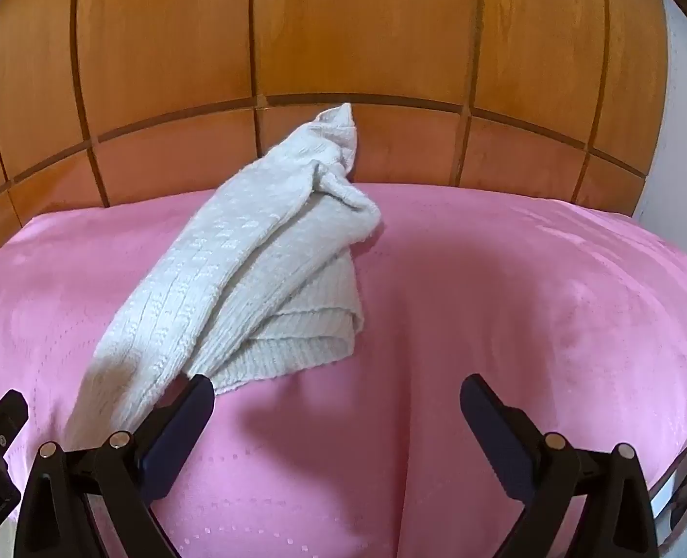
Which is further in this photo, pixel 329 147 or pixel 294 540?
pixel 329 147

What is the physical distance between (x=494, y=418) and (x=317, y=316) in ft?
0.48

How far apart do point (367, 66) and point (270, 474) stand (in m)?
0.54

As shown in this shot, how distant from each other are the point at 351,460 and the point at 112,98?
62.9 cm

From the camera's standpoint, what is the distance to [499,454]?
0.07 meters

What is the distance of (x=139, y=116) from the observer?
0.38 m

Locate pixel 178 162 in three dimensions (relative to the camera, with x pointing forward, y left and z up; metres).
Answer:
(0.457, 0.295, 0.215)

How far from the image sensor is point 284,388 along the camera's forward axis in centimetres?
19.3

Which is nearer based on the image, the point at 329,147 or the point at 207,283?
the point at 207,283

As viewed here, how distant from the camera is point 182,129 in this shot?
16.57 inches

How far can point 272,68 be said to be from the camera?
386 millimetres

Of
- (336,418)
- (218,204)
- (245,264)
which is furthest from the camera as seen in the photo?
(218,204)

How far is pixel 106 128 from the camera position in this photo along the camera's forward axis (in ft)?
1.23

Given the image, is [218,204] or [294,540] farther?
[218,204]

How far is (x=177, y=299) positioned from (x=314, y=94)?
40.3 centimetres

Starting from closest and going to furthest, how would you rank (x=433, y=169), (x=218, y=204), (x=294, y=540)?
(x=294, y=540) < (x=218, y=204) < (x=433, y=169)

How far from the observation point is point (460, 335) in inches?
9.24

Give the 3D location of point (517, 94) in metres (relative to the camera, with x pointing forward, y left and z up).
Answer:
(0.433, -0.340, 0.363)

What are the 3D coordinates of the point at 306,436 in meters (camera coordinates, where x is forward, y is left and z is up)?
(0.171, 0.023, -0.100)

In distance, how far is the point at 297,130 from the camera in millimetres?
455

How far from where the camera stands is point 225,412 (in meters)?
0.18

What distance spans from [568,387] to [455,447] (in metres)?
0.12

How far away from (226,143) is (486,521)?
583 millimetres
